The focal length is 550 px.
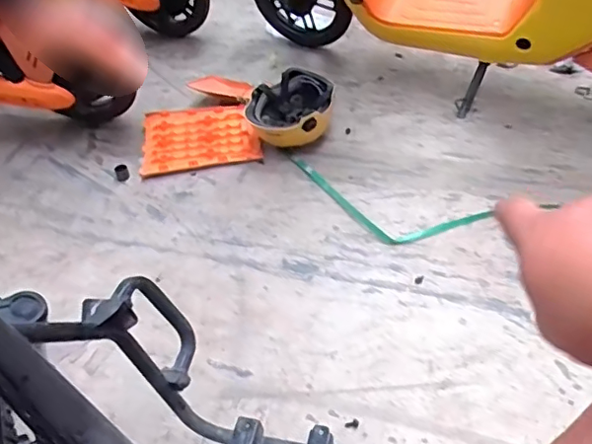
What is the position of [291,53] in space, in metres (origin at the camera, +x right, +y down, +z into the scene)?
(-0.016, -0.605, 1.984)

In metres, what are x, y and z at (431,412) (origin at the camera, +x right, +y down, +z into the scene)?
(0.240, 0.338, 0.976)

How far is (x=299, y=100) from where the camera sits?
1584 mm

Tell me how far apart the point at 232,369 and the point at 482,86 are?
1.17 m

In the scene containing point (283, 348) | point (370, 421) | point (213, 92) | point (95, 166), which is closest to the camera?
point (370, 421)

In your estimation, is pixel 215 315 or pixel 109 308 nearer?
pixel 109 308

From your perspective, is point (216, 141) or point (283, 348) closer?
point (283, 348)

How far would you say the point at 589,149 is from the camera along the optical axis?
4.717 feet

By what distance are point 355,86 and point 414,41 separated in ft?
0.79

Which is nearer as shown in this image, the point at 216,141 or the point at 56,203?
the point at 56,203

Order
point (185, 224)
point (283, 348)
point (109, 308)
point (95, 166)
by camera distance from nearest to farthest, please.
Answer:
point (109, 308)
point (283, 348)
point (185, 224)
point (95, 166)

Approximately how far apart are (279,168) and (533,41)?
759mm

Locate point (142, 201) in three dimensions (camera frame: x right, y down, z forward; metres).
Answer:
(-0.391, -0.052, 1.408)

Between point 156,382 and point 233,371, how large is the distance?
1.437 feet

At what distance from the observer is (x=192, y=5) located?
1.98 meters

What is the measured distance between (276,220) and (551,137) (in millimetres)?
774

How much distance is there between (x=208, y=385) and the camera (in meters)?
1.05

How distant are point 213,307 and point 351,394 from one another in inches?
13.62

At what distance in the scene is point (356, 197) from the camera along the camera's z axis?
1411mm

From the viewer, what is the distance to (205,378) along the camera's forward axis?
105.4cm

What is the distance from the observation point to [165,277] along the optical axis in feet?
4.04

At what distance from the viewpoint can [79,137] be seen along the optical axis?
1668 mm

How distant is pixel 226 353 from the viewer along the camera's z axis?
3.604ft
